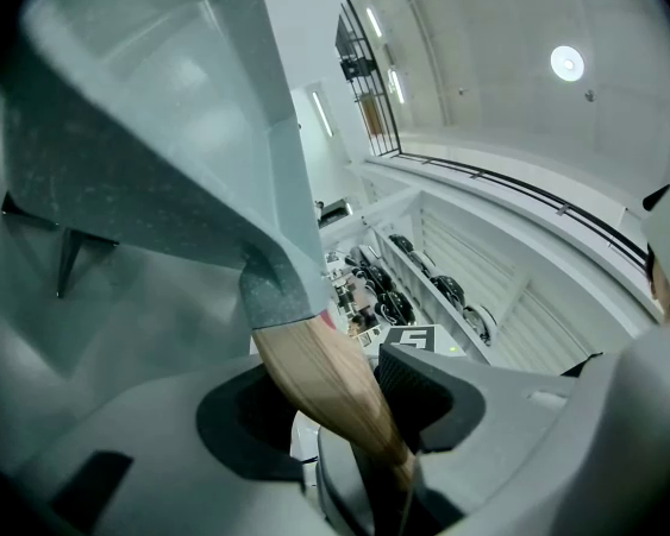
**Question:** What depth would a depth sensor at the camera report for the spot at column 393, row 273? Report lengths in metres. No need to be exact. Just the number.
**Answer:** 2.3

**Question:** How far would I have to move to get from the spot at column 424, row 248 to the spot at column 425, row 162 in a straight line? Report lengths in metres. No need to be exact. Just the number.
**Answer:** 1.9

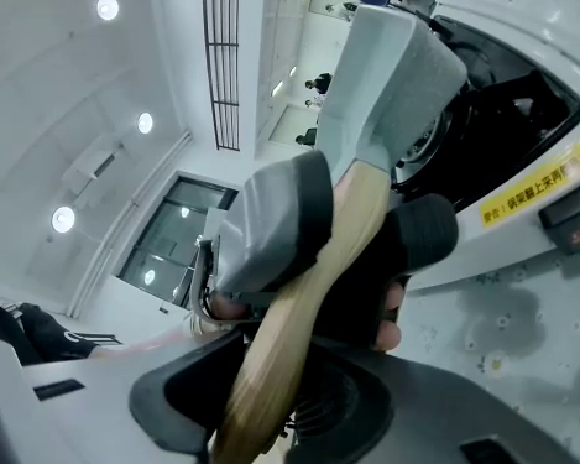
**Question:** What depth would a depth sensor at the camera report for the spot at column 115, row 327? Report lengths in metres. No need to be exact. Just the number.
**Answer:** 2.9

**Question:** How far would I have to move to get from the spot at column 115, row 327 to the spot at column 102, row 270 in a straight line? Report lengths in metres. No need to be exact. Just the number.
**Answer:** 1.4

